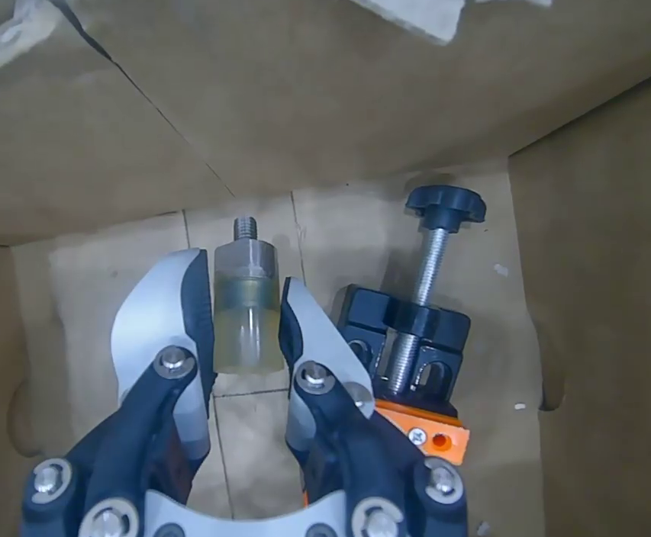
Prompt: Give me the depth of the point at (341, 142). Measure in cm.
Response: 13.5 cm

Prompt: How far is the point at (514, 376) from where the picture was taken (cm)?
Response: 20.9 cm

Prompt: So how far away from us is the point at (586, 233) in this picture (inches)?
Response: 6.4 in

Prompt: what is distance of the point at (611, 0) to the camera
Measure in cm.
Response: 7.6 cm

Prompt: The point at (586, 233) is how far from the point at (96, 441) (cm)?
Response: 18.8 cm

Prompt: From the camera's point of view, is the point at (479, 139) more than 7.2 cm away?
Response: yes

